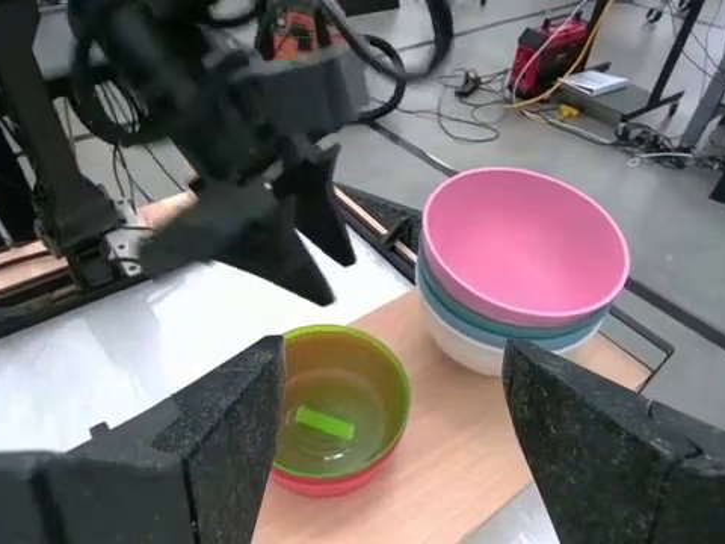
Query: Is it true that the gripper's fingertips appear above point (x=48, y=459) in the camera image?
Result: yes
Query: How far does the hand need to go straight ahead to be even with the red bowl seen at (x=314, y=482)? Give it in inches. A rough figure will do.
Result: 6 in
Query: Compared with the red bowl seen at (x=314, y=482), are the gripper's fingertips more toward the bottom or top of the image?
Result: top
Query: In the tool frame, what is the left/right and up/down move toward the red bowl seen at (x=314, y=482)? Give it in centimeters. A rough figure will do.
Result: 3 cm to the left and 17 cm down
